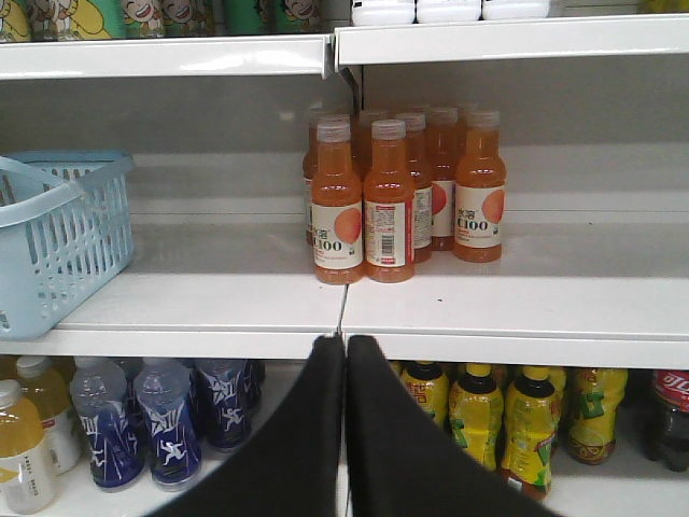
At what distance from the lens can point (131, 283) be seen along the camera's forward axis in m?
0.696

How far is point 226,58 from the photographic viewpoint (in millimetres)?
470

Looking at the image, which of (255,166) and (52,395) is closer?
(52,395)

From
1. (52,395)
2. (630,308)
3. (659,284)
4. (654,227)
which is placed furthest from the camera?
(654,227)

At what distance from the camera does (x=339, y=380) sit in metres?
0.095

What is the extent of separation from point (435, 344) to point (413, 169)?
222mm

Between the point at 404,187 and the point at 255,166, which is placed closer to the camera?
the point at 404,187

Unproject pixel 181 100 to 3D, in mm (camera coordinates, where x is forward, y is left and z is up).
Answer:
(848, 253, 226)

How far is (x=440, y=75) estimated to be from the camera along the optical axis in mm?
804

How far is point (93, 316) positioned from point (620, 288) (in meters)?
0.618

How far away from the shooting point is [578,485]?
734 millimetres

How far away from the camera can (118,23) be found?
0.535 meters

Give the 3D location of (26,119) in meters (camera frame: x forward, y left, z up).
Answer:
(0.883, 0.517, 0.204)

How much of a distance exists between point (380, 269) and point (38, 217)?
1.242 ft

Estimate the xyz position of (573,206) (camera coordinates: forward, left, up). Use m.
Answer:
(0.842, -0.365, 0.058)

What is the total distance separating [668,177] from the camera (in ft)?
2.661

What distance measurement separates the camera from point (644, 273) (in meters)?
0.669

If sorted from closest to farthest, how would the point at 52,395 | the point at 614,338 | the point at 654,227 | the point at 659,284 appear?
the point at 614,338
the point at 659,284
the point at 52,395
the point at 654,227

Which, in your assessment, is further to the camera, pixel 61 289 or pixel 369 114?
pixel 369 114

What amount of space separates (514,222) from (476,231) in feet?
0.592

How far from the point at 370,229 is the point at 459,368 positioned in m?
0.217

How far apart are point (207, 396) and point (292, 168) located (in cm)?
37.6

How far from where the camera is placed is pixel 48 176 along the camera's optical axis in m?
0.565
